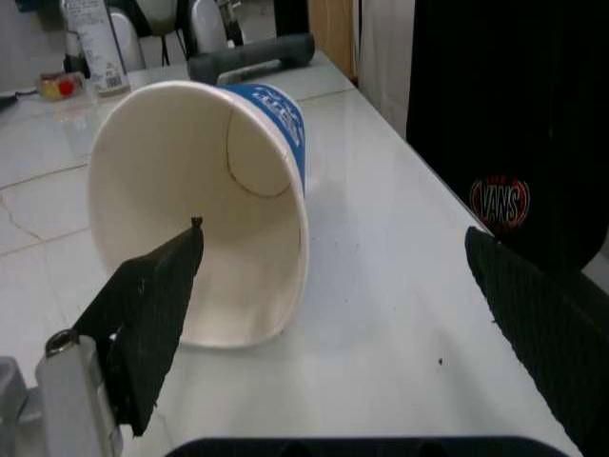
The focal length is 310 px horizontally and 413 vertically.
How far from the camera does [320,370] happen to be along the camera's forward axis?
0.126 meters

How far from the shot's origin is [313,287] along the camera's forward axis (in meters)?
0.160

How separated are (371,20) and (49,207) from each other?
68.53 inches

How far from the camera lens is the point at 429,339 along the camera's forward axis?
0.427 feet

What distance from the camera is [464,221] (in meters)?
0.183

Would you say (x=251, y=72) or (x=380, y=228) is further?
(x=251, y=72)

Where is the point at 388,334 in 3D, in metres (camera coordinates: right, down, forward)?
(0.038, 0.035, 0.135)

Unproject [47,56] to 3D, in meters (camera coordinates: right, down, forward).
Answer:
(-1.734, -0.871, 2.061)

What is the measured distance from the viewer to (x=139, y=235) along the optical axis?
0.453ft

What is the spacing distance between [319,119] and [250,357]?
24.1cm

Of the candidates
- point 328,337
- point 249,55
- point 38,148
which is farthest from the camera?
point 249,55

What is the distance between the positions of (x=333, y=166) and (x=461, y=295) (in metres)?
0.136

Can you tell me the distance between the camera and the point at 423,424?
107mm

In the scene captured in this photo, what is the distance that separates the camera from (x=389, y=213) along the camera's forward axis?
0.198 m

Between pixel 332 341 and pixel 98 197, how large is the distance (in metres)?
0.106

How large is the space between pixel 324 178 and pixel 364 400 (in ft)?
0.484

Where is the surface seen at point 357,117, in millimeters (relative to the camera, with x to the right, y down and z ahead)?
(58, -88, 326)

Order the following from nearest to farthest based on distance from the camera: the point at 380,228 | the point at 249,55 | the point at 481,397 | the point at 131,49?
the point at 481,397, the point at 380,228, the point at 249,55, the point at 131,49

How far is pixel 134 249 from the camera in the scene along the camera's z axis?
138mm

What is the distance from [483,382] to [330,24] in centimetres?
207.1

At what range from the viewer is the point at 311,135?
303 mm

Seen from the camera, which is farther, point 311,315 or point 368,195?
point 368,195
